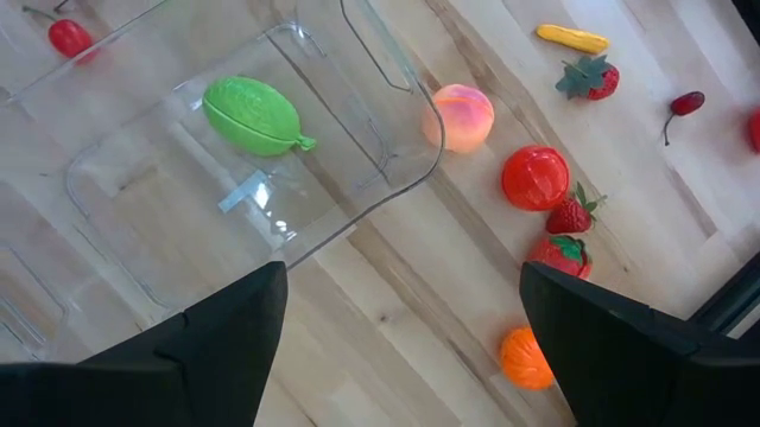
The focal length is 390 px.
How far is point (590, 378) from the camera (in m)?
0.081
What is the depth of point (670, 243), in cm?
36.7
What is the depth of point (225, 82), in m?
0.259
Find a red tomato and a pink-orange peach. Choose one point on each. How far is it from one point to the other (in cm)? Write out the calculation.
Red tomato: pixel (537, 172), depth ≈ 30.5 cm
Pink-orange peach: pixel (466, 108), depth ≈ 28.8 cm
Offset in the image plane ≈ 7.5 cm
Depth offset = 30.5 - 28.8 = 1.7 cm
Total distance = √(offset in the image plane² + depth offset²) = √(7.5² + 1.7²) = 7.7 cm
